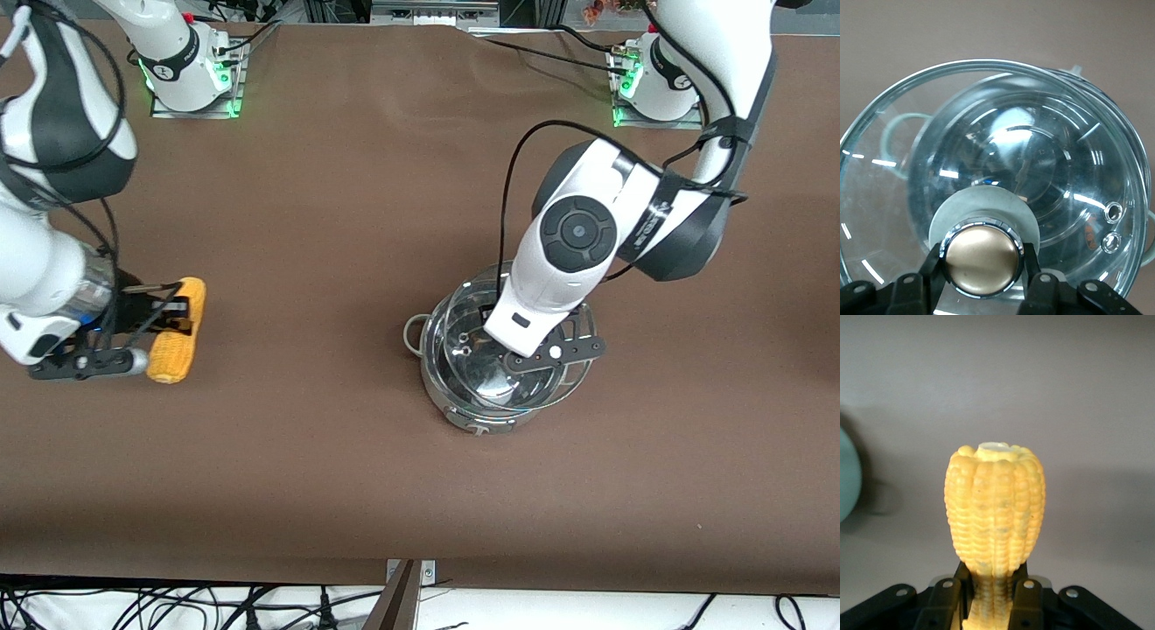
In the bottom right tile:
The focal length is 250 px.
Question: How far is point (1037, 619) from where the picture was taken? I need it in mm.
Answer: That's 88 mm.

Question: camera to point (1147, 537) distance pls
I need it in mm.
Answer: That's 421 mm.

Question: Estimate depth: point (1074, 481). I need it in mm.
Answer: 431 mm from the camera.

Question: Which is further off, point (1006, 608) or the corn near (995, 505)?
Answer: It's point (1006, 608).

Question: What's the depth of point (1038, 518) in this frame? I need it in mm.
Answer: About 125 mm.

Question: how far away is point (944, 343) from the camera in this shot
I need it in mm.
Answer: It's 436 mm away.

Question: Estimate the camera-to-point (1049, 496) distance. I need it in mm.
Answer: Close to 445 mm.

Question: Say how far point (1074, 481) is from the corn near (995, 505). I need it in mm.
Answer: 344 mm or so.

